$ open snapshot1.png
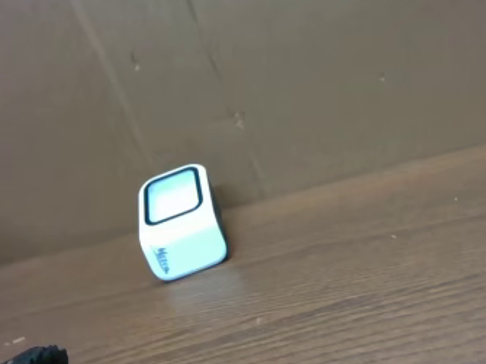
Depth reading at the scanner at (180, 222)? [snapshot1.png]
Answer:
Roughly 53.4 centimeters.
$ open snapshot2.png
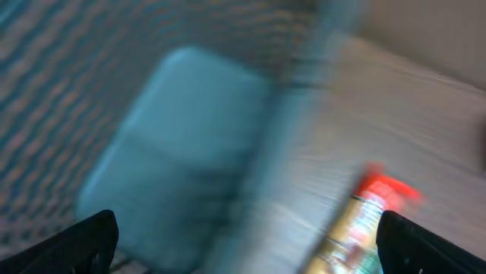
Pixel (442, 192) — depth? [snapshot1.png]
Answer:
The depth is 50.7 centimeters.
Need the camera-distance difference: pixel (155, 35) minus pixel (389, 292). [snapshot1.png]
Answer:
Something like 22.2 centimeters.
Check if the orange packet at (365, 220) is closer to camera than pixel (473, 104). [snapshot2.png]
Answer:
yes
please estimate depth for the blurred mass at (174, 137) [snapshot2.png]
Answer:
Roughly 41.6 centimeters from the viewpoint.
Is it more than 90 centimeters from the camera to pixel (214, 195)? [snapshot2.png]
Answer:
no
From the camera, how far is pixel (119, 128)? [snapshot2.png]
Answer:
41.6 centimeters from the camera.
